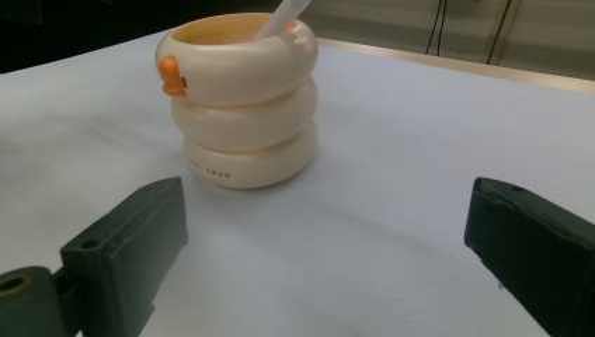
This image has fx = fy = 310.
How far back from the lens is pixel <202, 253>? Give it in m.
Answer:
Approximately 0.175 m.
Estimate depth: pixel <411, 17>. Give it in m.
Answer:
Estimated at 1.281 m.
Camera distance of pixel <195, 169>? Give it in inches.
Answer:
Its depth is about 8.4 in.
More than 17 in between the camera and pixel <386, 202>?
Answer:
No
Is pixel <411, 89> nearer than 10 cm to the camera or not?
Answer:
No
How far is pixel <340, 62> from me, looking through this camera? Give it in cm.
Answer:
Roughly 40.2 cm from the viewpoint.
